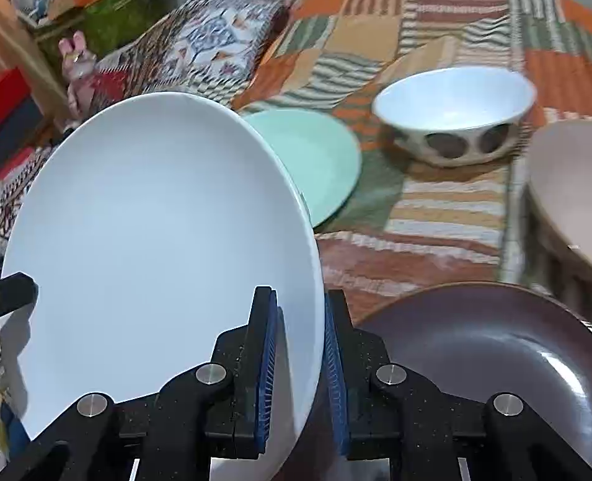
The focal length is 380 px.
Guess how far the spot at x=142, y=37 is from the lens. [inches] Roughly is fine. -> 31
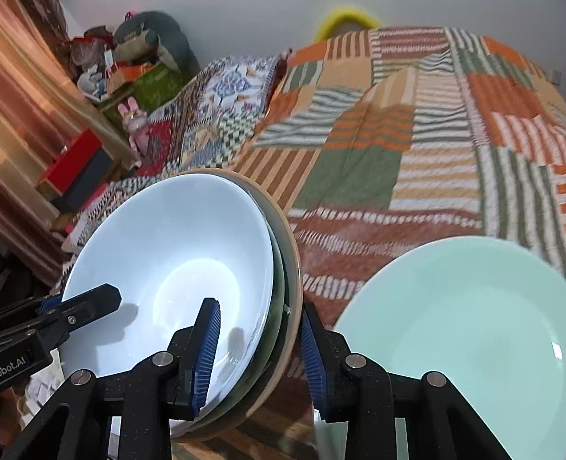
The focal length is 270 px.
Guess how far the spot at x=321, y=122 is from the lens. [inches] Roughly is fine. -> 15
